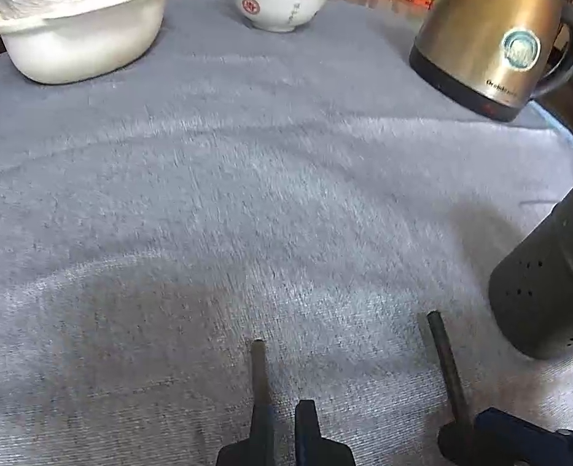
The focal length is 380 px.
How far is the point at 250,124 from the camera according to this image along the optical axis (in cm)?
26.9

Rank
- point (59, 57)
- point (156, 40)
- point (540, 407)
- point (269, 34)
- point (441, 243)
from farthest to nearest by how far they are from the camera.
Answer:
point (269, 34)
point (156, 40)
point (59, 57)
point (441, 243)
point (540, 407)

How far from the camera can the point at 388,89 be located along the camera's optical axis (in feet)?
1.161

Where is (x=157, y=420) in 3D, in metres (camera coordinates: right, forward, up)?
(-0.054, 0.136, -0.075)

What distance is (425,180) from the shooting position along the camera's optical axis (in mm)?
268

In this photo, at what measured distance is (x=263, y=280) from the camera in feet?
0.617

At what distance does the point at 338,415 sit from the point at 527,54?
39.8 centimetres

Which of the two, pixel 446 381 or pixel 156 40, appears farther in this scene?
pixel 156 40

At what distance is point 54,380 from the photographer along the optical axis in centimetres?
13.6

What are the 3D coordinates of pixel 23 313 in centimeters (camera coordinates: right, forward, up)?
(-13.2, 15.3, -3.3)

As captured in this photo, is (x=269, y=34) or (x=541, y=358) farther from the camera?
(x=269, y=34)

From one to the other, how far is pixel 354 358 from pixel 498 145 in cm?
29.8

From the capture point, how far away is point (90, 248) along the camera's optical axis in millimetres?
183

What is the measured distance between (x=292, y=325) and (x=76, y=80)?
0.292 meters

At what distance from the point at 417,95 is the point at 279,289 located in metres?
0.285

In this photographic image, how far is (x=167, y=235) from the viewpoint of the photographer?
0.196 metres

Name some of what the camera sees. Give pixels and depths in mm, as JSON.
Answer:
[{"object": "brass kettle", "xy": [494, 41], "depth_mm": 314}, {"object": "holder", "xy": [567, 287], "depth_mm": 153}, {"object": "thin dark utensil handle", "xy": [260, 379], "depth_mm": 156}, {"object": "thicker dark rod-shaped handle", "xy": [448, 367], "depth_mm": 175}]

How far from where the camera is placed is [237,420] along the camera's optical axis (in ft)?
0.468
